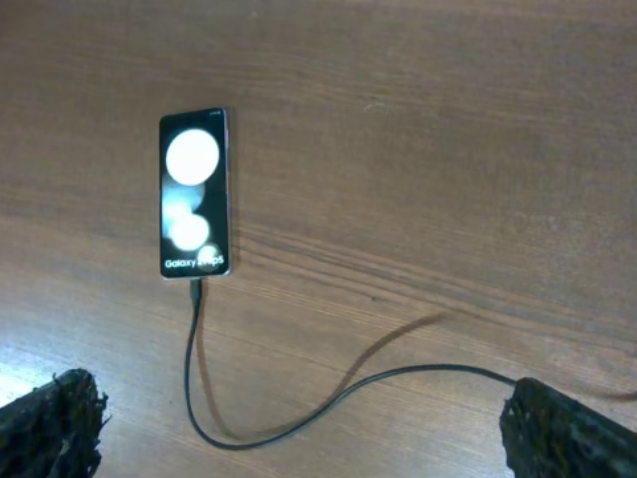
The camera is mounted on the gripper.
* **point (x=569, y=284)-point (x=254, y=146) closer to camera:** Point (x=569, y=284)
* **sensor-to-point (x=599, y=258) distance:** 35.0 cm
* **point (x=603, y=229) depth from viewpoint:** 35.3 cm
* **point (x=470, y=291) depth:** 36.3 cm
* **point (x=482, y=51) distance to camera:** 39.3 cm
